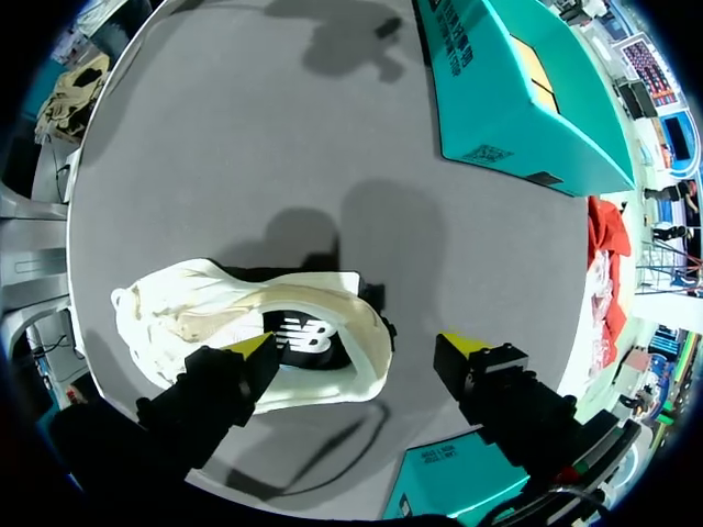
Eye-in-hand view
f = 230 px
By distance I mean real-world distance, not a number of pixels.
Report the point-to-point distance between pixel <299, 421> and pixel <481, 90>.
approx. 40.0cm
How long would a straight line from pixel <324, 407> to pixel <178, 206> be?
approx. 28.5cm
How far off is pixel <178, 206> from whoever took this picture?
approx. 20.0cm
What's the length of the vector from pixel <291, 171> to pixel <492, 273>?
approx. 25.5cm
